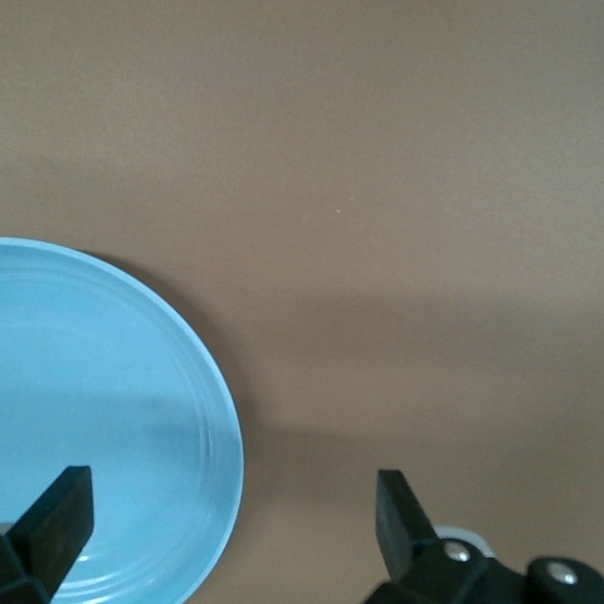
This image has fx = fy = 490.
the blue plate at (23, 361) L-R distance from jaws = 10.5 cm left.
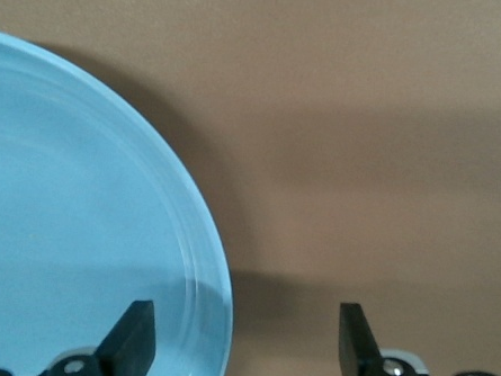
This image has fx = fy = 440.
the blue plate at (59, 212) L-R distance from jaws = 7.6 cm left.
